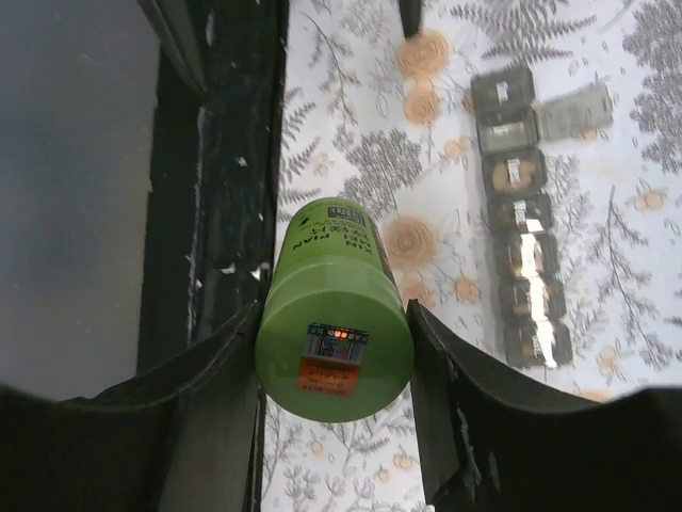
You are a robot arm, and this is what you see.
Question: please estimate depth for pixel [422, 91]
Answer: 31.9 centimeters

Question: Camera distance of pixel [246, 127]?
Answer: 36.3 centimeters

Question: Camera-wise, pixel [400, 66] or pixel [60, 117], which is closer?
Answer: Pixel [400, 66]

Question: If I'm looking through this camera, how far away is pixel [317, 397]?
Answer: 13.2 centimeters

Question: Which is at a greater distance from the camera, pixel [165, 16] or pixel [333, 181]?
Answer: Pixel [333, 181]

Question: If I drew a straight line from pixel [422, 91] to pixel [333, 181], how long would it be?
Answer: 9.7 centimeters

